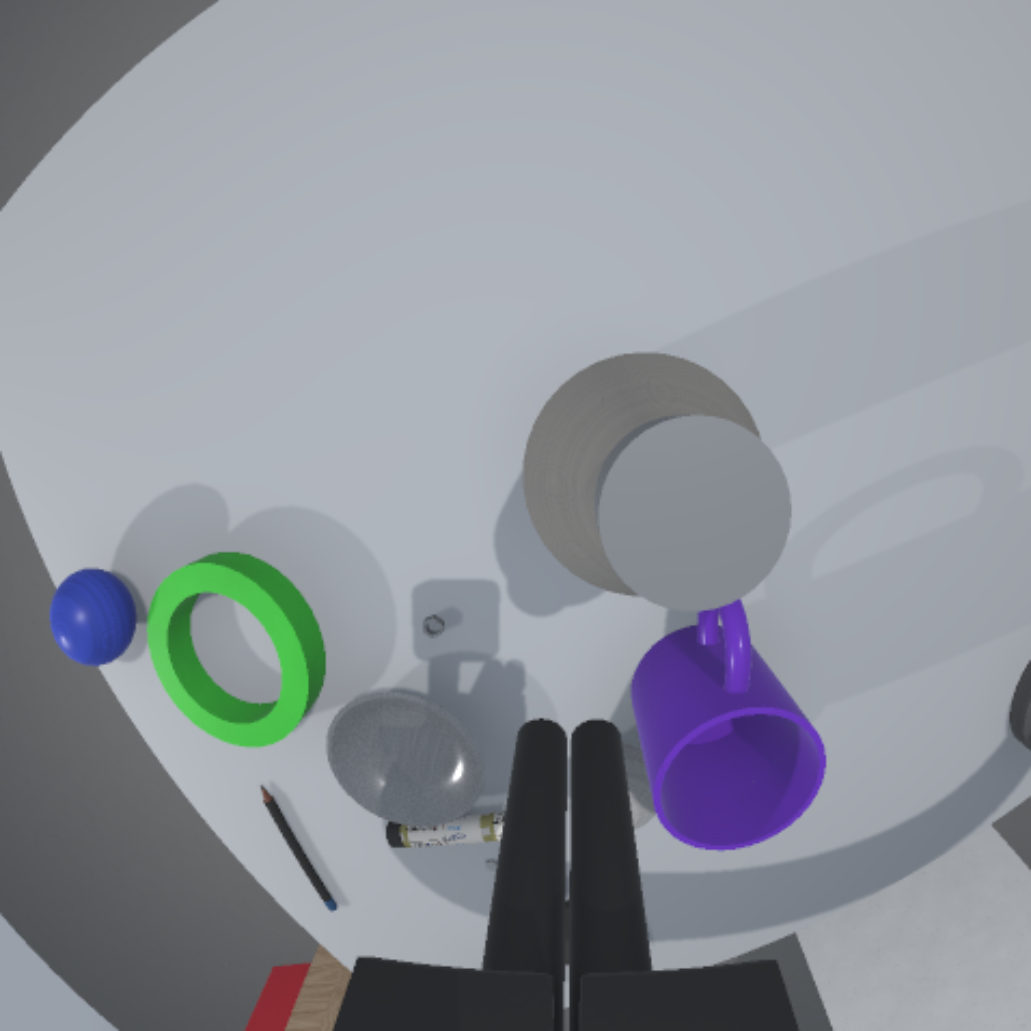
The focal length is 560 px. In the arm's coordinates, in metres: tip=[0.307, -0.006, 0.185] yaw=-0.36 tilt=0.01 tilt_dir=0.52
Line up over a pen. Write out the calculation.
Pen: at (298, 850)
Spot straight below the gripper: (567, 551)
Error right in the picture: about -0.176 m
Error up in the picture: about -0.201 m
Picture right, in the arm's axes = (cos(yaw), sin(yaw)) = (cos(-0.36), sin(-0.36)) = (0.936, -0.352)
Picture up, in the arm's axes = (-sin(yaw), cos(yaw)) = (0.352, 0.936)
Move = error right * picture right + error up * picture up = -0.176 * (0.936, -0.352) + (-0.201) * (0.352, 0.936) = (-0.235, -0.126) m
Target = tip + move = (0.307, -0.006) + (-0.235, -0.126) = (0.072, -0.132) m
Length of the move = sqrt((-0.235)^2 + (-0.126)^2) = 0.267 m
Lined up before moving (within 0.02 m)? 0.267 >= 0.02, so no
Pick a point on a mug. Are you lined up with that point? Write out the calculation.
Mug: at (734, 758)
Spot straight below the gripper: (567, 551)
Error right in the picture: about 0.086 m
Error up in the picture: about -0.100 m
Picture right, in the arm's axes = (cos(yaw), sin(yaw)) = (cos(-0.36), sin(-0.36)) = (0.936, -0.352)
Picture up, in the arm's axes = (-sin(yaw), cos(yaw)) = (0.352, 0.936)
Move = error right * picture right + error up * picture up = 0.086 * (0.936, -0.352) + (-0.100) * (0.352, 0.936) = (0.045, -0.124) m
Target = tip + move = (0.307, -0.006) + (0.045, -0.124) = (0.352, -0.130) m
Length of the move = sqrt(0.045^2 + (-0.124)^2) = 0.132 m
Lined up (within 0.02 m)? 0.132 >= 0.02, so no
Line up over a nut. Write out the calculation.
Nut: at (432, 633)
Spot straight below the gripper: (567, 551)
Error right in the picture: about -0.067 m
Error up in the picture: about -0.041 m
Picture right, in the arm's axes = (cos(yaw), sin(yaw)) = (cos(-0.36), sin(-0.36)) = (0.936, -0.352)
Picture up, in the arm's axes = (-sin(yaw), cos(yaw)) = (0.352, 0.936)
Move = error right * picture right + error up * picture up = -0.067 * (0.936, -0.352) + (-0.041) * (0.352, 0.936) = (-0.077, -0.015) m
Target = tip + move = (0.307, -0.006) + (-0.077, -0.015) = (0.230, -0.021) m
Length of the move = sqrt((-0.077)^2 + (-0.015)^2) = 0.078 m
Lined up before moving (within 0.02 m)? 0.078 >= 0.02, so no
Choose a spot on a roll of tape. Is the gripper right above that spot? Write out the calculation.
Roll of tape: at (279, 620)
Spot straight below the gripper: (567, 551)
Error right in the picture: about -0.140 m
Error up in the picture: about -0.028 m
Picture right, in the arm's axes = (cos(yaw), sin(yaw)) = (cos(-0.36), sin(-0.36)) = (0.936, -0.352)
Picture up, in the arm's axes = (-sin(yaw), cos(yaw)) = (0.352, 0.936)
Move = error right * picture right + error up * picture up = -0.140 * (0.936, -0.352) + (-0.028) * (0.352, 0.936) = (-0.141, 0.023) m
Target = tip + move = (0.307, -0.006) + (-0.141, 0.023) = (0.166, 0.017) m
Length of the move = sqrt((-0.141)^2 + 0.023^2) = 0.143 m
Lined up (within 0.02 m)? 0.143 >= 0.02, so no
